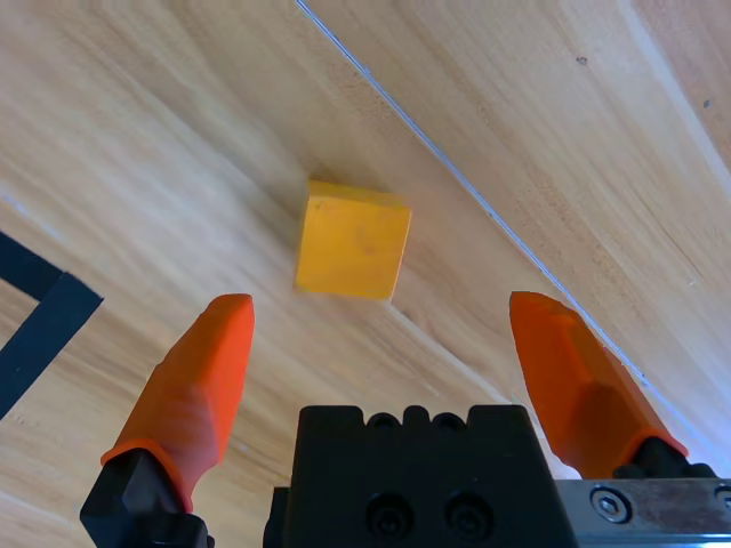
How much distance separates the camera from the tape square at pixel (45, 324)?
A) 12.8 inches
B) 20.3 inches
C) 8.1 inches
C)

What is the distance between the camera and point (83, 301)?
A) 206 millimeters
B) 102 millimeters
A)

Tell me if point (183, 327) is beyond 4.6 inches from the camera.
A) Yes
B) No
A)

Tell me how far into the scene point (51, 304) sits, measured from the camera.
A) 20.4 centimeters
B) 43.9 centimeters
A)

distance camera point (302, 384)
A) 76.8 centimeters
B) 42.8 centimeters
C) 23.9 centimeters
C)

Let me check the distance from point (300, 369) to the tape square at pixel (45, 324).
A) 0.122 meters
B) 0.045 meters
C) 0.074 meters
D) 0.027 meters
A)

